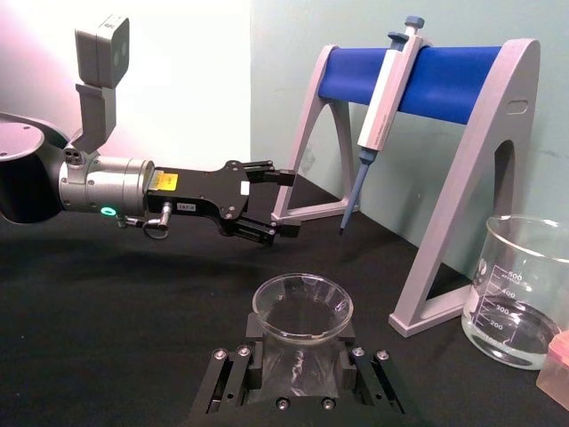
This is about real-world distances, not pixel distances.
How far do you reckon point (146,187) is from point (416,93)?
That's roughly 0.284 meters.
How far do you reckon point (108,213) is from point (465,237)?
That's roughly 0.418 meters.
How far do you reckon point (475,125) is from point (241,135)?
That's roughly 0.840 meters.
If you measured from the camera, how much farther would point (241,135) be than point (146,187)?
About 0.739 meters.
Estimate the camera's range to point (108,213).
Close to 0.329 meters.
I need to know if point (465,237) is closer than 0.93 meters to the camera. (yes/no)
Yes
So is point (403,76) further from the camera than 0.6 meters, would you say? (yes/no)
No
